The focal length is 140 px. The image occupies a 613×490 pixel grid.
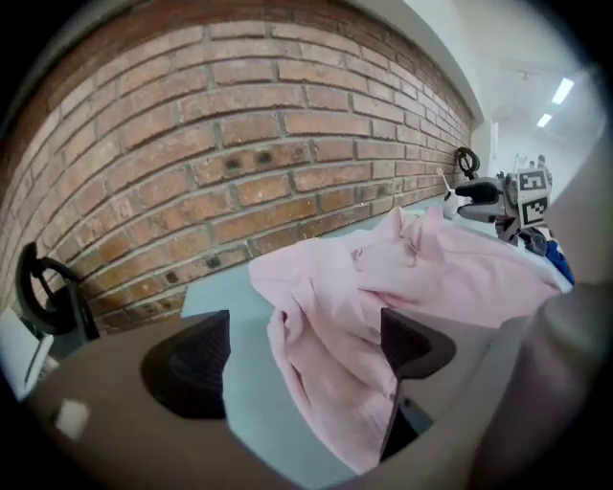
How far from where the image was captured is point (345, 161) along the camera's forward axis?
323 millimetres

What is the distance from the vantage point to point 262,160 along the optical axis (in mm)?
250

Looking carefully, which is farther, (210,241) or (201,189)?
(210,241)

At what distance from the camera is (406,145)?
38.6 centimetres

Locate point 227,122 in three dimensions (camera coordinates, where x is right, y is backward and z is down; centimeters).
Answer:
(-13.9, -19.2, -21.3)

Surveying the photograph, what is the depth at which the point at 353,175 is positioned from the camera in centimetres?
35.1

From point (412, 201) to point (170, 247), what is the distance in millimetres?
811

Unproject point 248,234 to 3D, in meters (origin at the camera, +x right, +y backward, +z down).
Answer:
(-0.125, -0.301, -0.018)

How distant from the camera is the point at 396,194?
459mm

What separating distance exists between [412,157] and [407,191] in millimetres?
135

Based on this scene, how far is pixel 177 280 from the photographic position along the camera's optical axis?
0.264m

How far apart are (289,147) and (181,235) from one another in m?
0.282

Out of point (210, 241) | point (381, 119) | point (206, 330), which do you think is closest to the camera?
point (206, 330)

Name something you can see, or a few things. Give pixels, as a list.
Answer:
- shirt (355, 307)

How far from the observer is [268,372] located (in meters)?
0.133

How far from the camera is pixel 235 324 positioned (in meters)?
0.193

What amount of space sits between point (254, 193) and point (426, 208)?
24.73 inches

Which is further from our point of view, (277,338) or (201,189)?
(201,189)
